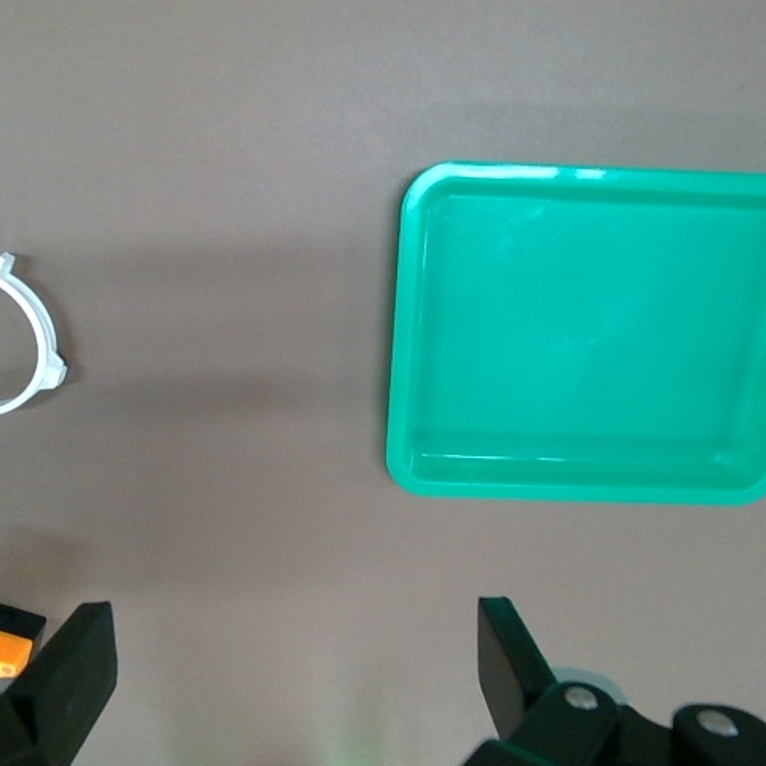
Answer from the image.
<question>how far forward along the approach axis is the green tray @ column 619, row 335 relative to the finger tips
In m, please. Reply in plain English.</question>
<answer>Depth-wise, along the approach, the green tray @ column 619, row 335 lies in front of the fingers by 0.343m.</answer>
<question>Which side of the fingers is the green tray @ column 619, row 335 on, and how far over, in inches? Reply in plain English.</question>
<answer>The side offset from the fingertips to the green tray @ column 619, row 335 works out to 9.6in right.</answer>
